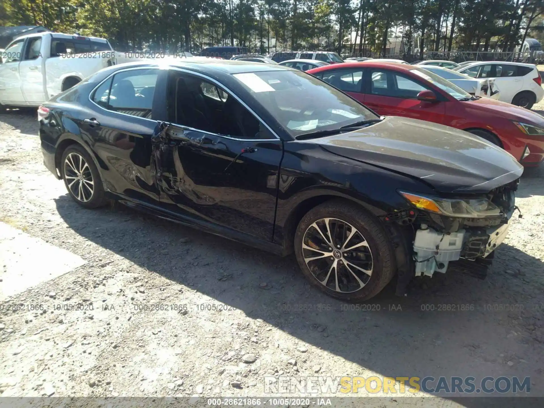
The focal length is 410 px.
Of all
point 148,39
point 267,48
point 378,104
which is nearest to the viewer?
point 378,104

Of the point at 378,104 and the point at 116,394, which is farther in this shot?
the point at 378,104

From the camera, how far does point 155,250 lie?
3.91 m

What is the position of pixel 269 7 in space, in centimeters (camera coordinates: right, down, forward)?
(-29, -2140, 4506)

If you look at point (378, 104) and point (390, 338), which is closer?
point (390, 338)

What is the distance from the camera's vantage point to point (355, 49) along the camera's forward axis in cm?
4612

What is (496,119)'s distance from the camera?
5805 mm

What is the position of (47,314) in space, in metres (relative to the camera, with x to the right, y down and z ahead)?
(-1.61, 0.79, 2.98)

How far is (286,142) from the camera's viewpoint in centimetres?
313

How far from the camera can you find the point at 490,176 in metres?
2.84

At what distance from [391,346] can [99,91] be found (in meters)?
3.80

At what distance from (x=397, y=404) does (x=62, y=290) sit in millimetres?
2566

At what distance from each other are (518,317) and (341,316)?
1.27 meters

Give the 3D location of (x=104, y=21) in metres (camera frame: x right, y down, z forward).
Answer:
(-13.12, -14.25, 32.44)

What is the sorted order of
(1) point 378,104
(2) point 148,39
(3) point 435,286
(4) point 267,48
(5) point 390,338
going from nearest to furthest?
(5) point 390,338
(3) point 435,286
(1) point 378,104
(2) point 148,39
(4) point 267,48

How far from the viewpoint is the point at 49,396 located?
229 centimetres

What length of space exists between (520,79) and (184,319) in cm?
1386

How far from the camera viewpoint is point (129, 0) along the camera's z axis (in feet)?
112

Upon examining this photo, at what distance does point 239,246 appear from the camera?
3.99 metres

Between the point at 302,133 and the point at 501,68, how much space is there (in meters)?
12.8

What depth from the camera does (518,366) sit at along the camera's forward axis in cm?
251

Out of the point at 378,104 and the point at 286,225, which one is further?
the point at 378,104

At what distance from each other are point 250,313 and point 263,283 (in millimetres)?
406
